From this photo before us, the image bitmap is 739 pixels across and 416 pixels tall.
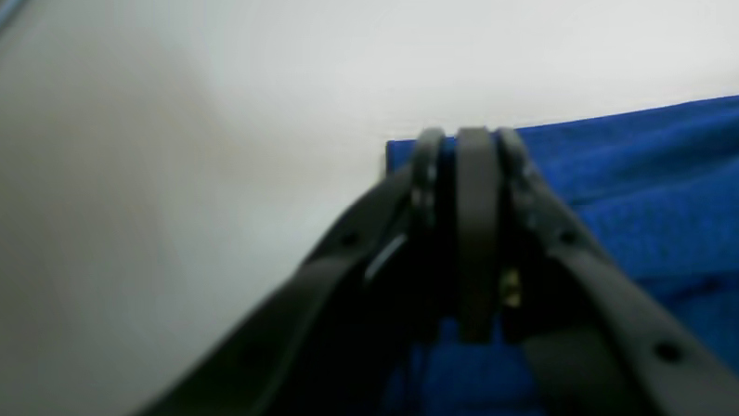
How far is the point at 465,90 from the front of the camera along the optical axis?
8.68 inches

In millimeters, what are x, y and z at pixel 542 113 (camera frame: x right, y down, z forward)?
(75, -41, 209)

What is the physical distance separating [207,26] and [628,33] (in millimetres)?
201

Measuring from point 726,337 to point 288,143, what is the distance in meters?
0.20

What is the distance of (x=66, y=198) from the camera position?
0.28m

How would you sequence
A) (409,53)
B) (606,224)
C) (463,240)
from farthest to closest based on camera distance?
(409,53) > (606,224) > (463,240)

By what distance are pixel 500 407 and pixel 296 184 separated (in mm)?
131

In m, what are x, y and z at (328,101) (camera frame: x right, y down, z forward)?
(-0.018, -0.050, 0.241)

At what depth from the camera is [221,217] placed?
0.25 metres

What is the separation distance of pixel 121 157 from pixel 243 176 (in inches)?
2.61

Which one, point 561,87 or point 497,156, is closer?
point 497,156

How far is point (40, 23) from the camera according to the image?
297 mm

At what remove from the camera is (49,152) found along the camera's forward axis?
0.28 m

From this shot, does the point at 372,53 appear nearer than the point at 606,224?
No

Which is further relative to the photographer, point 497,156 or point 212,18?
point 212,18

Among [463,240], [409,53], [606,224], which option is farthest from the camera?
[409,53]

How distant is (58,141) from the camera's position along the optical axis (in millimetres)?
284

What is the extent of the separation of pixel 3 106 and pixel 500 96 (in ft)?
0.84

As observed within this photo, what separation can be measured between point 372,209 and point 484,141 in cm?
3.1

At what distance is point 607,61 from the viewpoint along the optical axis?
0.20m

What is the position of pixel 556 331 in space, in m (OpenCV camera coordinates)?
(0.030, 0.020, 0.078)

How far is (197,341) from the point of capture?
24.7 centimetres

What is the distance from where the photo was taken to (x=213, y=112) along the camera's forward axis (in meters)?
0.26
